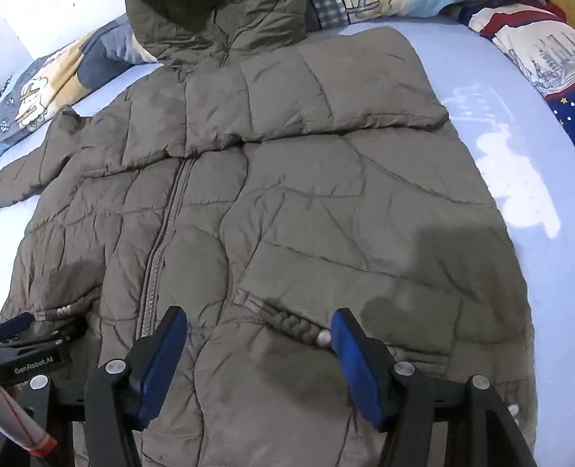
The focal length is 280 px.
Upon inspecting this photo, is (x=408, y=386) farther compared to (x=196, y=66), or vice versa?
(x=196, y=66)

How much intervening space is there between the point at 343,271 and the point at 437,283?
0.200 ft

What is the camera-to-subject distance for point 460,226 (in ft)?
0.546

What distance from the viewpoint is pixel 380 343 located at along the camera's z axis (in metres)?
0.089

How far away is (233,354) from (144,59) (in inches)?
24.21

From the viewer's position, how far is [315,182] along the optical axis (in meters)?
0.205

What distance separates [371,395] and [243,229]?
0.146 meters

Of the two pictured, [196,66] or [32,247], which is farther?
[196,66]

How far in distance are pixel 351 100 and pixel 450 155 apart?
96 millimetres

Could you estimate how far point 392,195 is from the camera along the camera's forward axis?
0.621ft

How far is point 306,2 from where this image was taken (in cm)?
36.5

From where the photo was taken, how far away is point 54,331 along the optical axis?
15.3 cm

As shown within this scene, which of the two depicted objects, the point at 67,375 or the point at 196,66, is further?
the point at 196,66

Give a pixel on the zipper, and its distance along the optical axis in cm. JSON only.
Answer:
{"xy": [162, 243], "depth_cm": 20.0}

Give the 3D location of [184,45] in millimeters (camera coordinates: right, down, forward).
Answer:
(-153, -298, 348)

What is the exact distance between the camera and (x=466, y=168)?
184mm

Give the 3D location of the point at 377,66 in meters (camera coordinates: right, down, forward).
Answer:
(0.094, -0.165, 0.235)

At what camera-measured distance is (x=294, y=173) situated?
0.212 m

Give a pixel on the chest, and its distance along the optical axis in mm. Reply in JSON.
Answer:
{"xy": [332, 106], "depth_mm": 226}
